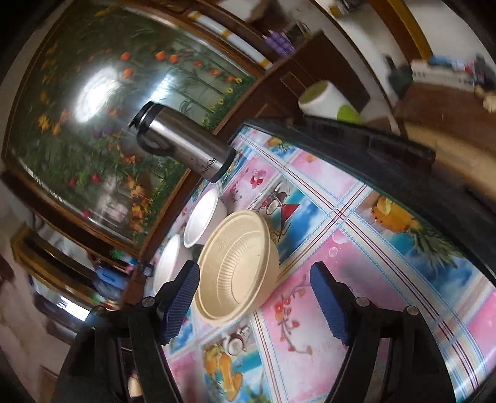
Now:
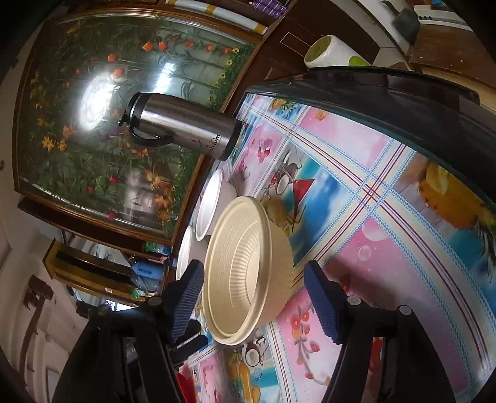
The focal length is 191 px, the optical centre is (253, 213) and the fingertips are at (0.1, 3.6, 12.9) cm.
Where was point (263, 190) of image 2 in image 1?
[254, 210]
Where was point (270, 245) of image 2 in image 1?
[268, 248]
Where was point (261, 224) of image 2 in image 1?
[263, 232]
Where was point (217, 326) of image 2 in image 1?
[207, 313]
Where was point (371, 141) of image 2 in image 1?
[344, 181]
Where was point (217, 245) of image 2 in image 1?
[210, 249]
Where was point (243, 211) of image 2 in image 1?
[240, 222]
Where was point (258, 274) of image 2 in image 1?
[257, 270]
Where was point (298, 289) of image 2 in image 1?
[281, 282]
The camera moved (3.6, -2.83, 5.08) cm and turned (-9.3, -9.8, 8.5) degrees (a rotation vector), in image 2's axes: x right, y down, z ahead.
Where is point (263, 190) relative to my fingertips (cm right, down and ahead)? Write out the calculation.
Same point in image 1: (254, 210)
Lens distortion: small
Corrected for the turn = (254, 210) rotated by (9.3, 9.8, -8.5) degrees = (284, 176)
Disparity in x = 284 − 263 = 21 px
Pixels from centre = 284 − 253 = 31 px
Depth = (focal length × move right − pixels from centre × move ahead) / disparity = (191 × 3.6 − 31 × 5.08) / 21 = (687.6 − 157.48) / 21 = 530.12 / 21 = 25.2 cm
Right of the camera = (x − centre x) × depth / focal length = (263 − 253) × 25.2 / 191 = 1.3 cm
Down from the camera = (y − centre y) × depth / focal length = (190 − 213) × 25.2 / 191 = -3.0 cm
Offset = (right, down, depth) − fingertips = (1.3, -3.0, 25.2) − (0.1, 3.6, 12.9) = (1.2, -6.6, 12.3) cm
Between the fingers? no
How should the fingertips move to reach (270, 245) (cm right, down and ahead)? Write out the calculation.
Same point in image 1: (268, 248)
Lens distortion: small
Corrected for the turn = (268, 248) rotated by (9.3, 9.8, -8.5) degrees = (304, 212)
Disparity in x = 304 − 270 = 34 px
Pixels from centre = 304 − 253 = 51 px
Depth = (focal length × move right − pixels from centre × move ahead) / disparity = (191 × 3.6 − 51 × 5.08) / 34 = (687.6 − 259.08) / 34 = 428.52 / 34 = 12.6 cm
Right of the camera = (x − centre x) × depth / focal length = (270 − 253) × 12.6 / 191 = 1.1 cm
Down from the camera = (y − centre y) × depth / focal length = (245 − 213) × 12.6 / 191 = 2.1 cm
Offset = (right, down, depth) − fingertips = (1.1, 2.1, 12.6) − (0.1, 3.6, 12.9) = (1.0, -1.5, -0.3) cm
Between the fingers? maybe
